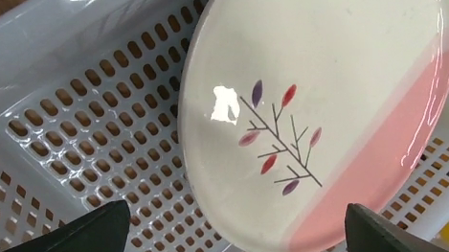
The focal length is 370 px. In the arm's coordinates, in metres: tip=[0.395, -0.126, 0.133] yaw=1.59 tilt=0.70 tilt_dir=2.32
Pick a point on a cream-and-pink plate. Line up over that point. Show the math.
Cream-and-pink plate: pixel (321, 60)
Where the gripper would land: (191, 171)
Error right in the picture ≈ 0.079 m
Error up in the picture ≈ 0.047 m
Picture right, in the arm's axes = (cos(yaw), sin(yaw)) = (cos(1.59), sin(1.59)) = (-0.019, 1.000)
Picture up, in the arm's axes = (-sin(yaw), cos(yaw)) = (-1.000, -0.019)
Move = error right × picture right + error up × picture up = 0.079 × (-0.019, 1.000) + 0.047 × (-1.000, -0.019) = (-0.049, 0.078) m
Target = tip + move = (0.395, -0.126) + (-0.049, 0.078) = (0.346, -0.048) m
Distance to move = √((-0.049)² + 0.078²) = 0.092 m
Lined up already (within 0.02 m)? 0.092 ≥ 0.02, so no
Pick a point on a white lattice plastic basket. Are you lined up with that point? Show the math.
White lattice plastic basket: pixel (61, 90)
Where the gripper would land: (191, 171)
Error right in the picture ≈ -0.043 m
Error up in the picture ≈ 0.031 m
Picture right, in the arm's axes = (cos(yaw), sin(yaw)) = (cos(1.59), sin(1.59)) = (-0.019, 1.000)
Picture up, in the arm's axes = (-sin(yaw), cos(yaw)) = (-1.000, -0.019)
Move = error right × picture right + error up × picture up = -0.043 × (-0.019, 1.000) + 0.031 × (-1.000, -0.019) = (-0.030, -0.044) m
Target = tip + move = (0.395, -0.126) + (-0.030, -0.044) = (0.365, -0.170) m
Distance to move = √((-0.030)² + (-0.044)²) = 0.053 m
Lined up (within 0.02 m)? 0.053 ≥ 0.02, so no
